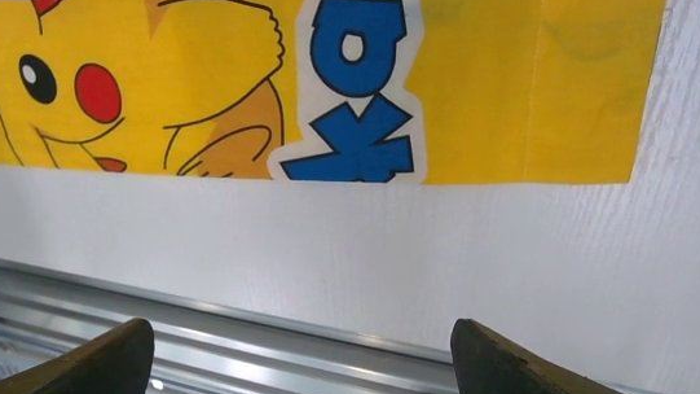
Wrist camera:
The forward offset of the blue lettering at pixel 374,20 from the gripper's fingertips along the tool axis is 0.148 meters.
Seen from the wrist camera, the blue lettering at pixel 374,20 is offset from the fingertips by 0.032 meters to the right.
